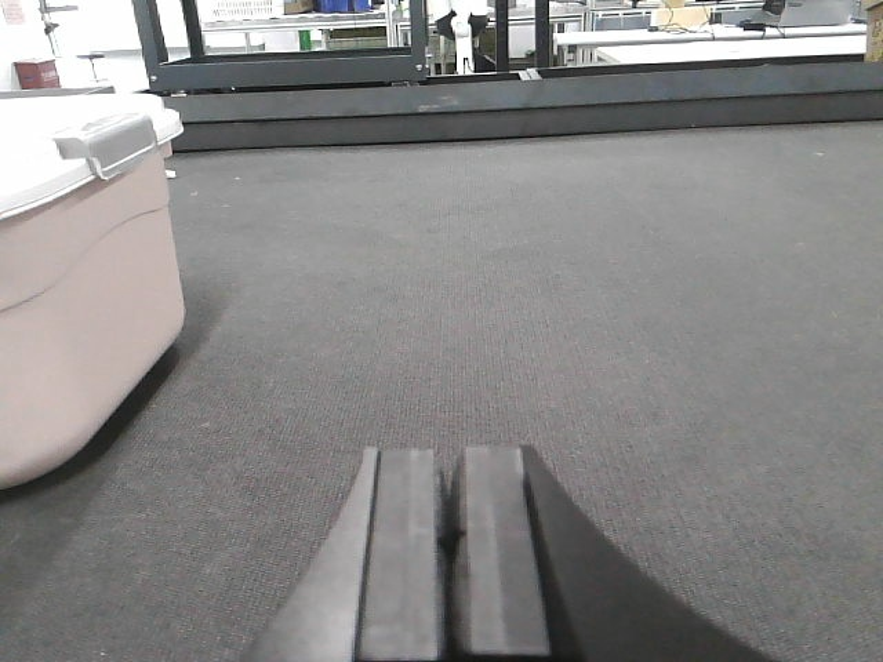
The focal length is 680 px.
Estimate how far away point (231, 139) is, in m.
0.997
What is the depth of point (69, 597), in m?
0.265
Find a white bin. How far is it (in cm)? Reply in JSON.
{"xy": [90, 283], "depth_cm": 33.5}
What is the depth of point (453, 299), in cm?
50.0
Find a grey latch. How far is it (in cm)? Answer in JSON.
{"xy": [112, 144], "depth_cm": 33.7}
